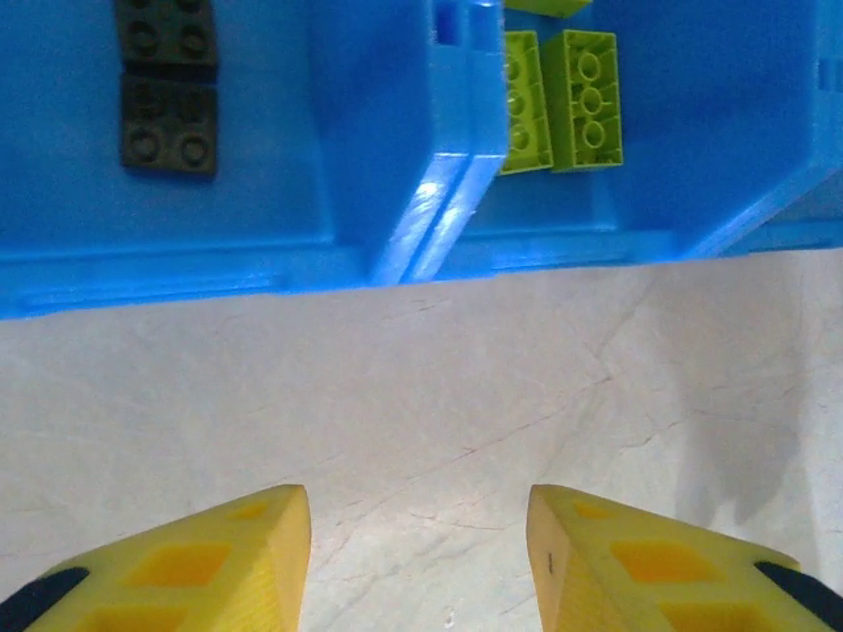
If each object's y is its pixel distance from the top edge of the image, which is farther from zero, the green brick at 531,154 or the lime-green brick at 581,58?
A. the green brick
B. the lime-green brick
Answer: A. the green brick
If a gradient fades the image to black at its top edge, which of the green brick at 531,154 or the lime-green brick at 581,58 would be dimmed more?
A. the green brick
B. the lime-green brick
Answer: B. the lime-green brick
